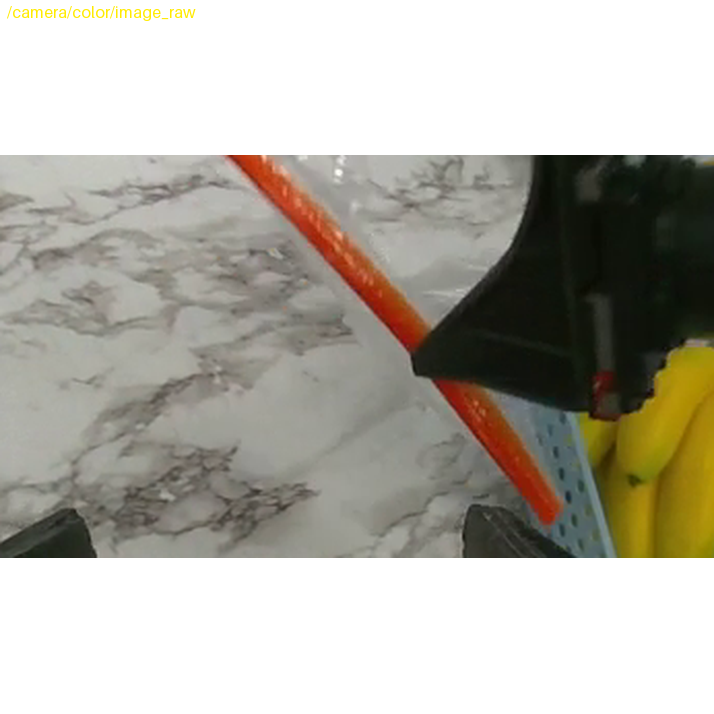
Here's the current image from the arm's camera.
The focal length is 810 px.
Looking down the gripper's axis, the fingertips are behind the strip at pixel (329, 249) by 190mm.
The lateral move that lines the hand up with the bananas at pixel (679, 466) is 218mm right.
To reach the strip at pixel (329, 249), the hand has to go right.
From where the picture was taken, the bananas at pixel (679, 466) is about 461mm away.
